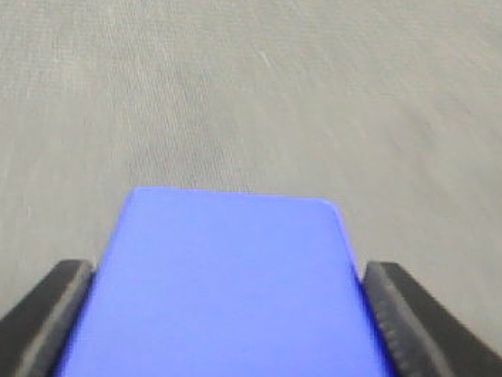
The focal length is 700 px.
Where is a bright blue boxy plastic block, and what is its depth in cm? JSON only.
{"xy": [223, 374], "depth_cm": 8.8}
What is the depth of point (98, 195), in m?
0.341
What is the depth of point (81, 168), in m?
0.344
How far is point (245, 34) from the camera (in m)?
0.346
